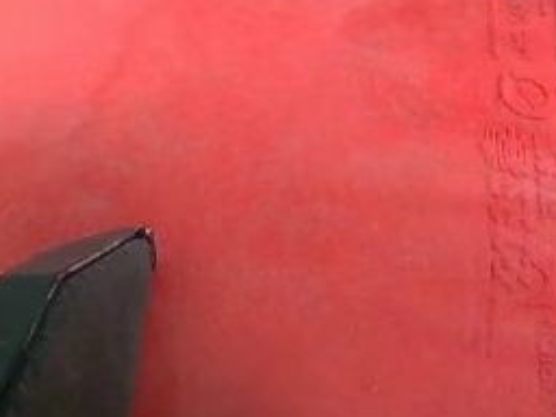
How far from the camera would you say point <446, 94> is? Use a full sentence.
Point <446, 94> sits 5 in from the camera.
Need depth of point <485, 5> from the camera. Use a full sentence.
The distance from the camera to point <485, 5> is 5 in.
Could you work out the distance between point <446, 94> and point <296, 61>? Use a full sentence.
The straight-line distance between point <446, 94> and point <296, 61> is 1 in.
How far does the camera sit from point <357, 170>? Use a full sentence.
Point <357, 170> has a depth from the camera of 5 in.
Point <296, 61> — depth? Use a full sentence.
From the lens, point <296, 61> is about 5 in away.
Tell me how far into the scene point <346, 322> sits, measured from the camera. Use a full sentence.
From the look of it, point <346, 322> is 4 in from the camera.
